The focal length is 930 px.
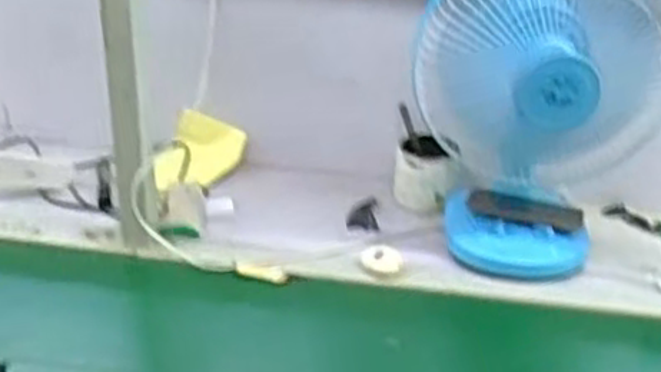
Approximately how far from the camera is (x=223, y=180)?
1459mm

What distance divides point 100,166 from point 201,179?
0.471 feet

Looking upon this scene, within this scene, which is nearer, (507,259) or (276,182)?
(507,259)

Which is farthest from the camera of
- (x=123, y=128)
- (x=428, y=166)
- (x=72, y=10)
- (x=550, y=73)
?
(x=72, y=10)

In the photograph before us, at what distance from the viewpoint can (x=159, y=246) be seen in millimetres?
1248

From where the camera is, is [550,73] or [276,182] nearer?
[550,73]

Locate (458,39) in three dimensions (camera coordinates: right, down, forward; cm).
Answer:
(15.5, -17.7, 111.8)

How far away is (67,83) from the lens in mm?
1582

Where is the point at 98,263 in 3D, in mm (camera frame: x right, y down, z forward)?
(-314, 107, 1333)

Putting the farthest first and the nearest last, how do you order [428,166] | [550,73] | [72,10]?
[72,10] > [428,166] > [550,73]

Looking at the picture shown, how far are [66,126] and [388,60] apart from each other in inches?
22.43

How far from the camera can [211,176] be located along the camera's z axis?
4.759 ft

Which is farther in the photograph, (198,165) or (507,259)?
(198,165)

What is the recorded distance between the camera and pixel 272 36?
1399 millimetres

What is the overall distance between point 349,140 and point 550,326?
1.353 ft

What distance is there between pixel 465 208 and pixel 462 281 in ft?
0.395

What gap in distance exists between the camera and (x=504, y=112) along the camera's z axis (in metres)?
1.188

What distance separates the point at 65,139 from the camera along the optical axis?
1.616 meters

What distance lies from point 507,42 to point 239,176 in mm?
523

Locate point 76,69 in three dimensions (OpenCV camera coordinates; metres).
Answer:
(-0.405, -0.188, 1.573)

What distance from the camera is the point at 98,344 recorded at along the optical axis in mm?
1371

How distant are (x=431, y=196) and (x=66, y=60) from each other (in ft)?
2.101

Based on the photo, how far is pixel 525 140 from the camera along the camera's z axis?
121.0 cm
